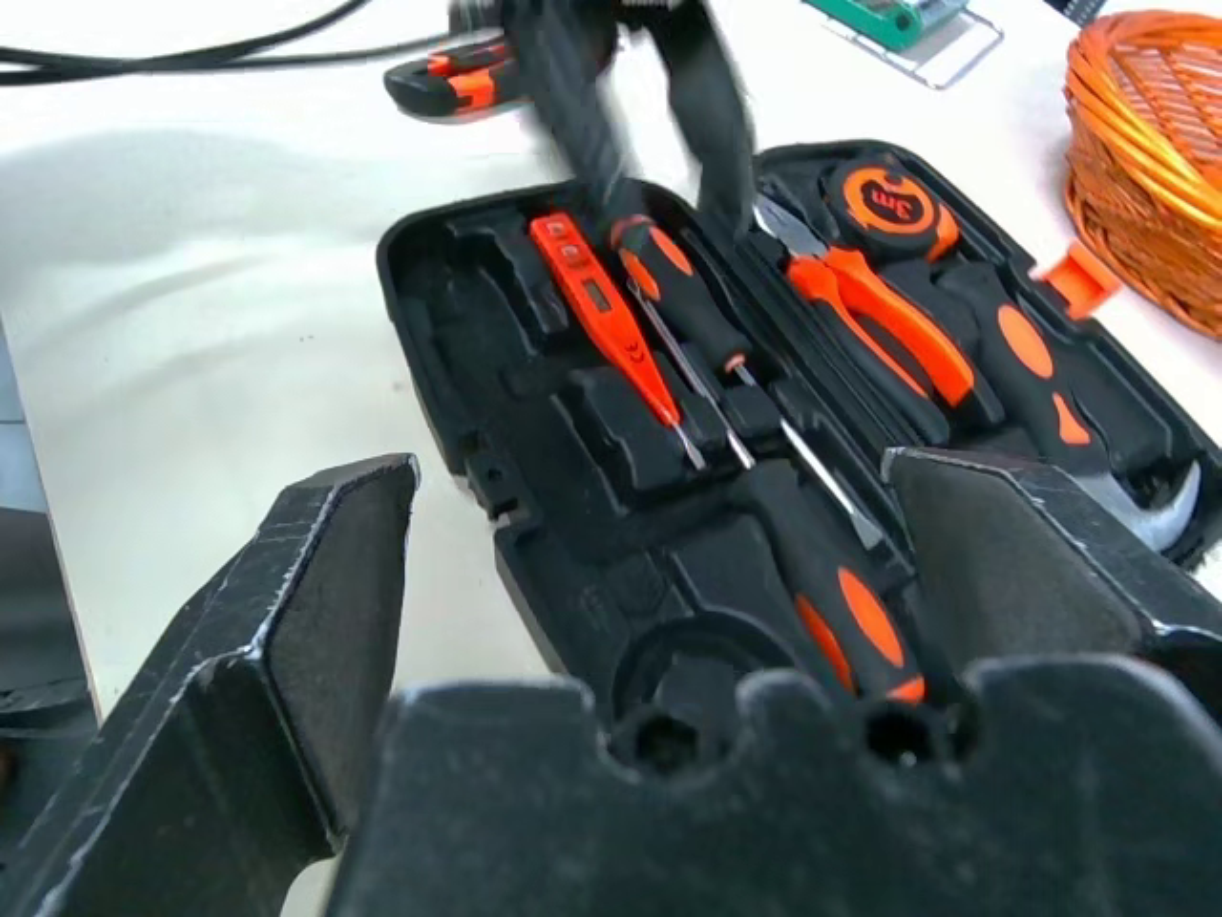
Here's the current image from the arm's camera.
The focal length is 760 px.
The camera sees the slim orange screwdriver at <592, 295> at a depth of 28 cm.
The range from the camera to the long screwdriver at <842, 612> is 23 cm.
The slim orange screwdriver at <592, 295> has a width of 2 cm.
